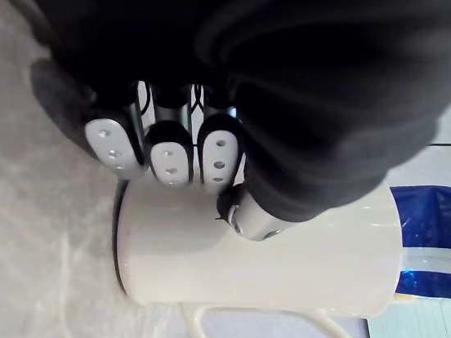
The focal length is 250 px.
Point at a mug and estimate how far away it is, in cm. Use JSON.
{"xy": [332, 264], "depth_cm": 12.7}
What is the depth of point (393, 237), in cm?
12.4
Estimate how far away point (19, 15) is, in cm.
6.7
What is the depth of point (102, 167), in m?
0.119
